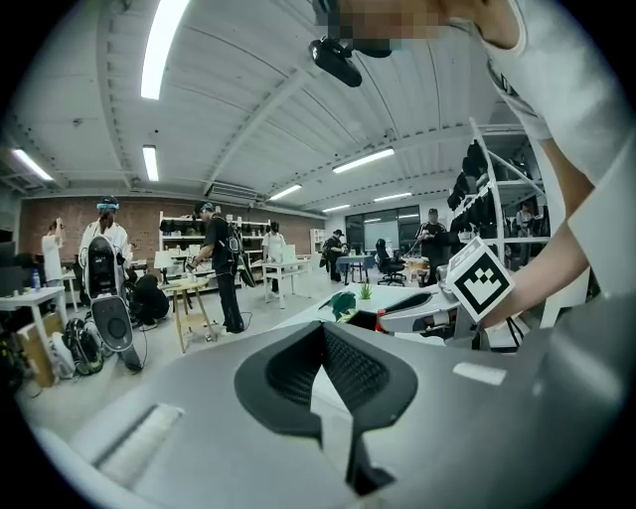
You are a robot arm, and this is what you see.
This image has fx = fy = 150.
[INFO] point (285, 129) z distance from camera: 1.88m
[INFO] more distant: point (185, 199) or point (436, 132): Point (185, 199)
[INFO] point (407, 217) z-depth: 4.18m
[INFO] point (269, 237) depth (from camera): 2.86m
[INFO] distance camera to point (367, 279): 3.60m
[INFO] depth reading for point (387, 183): 3.74m
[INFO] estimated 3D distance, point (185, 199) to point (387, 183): 5.35m
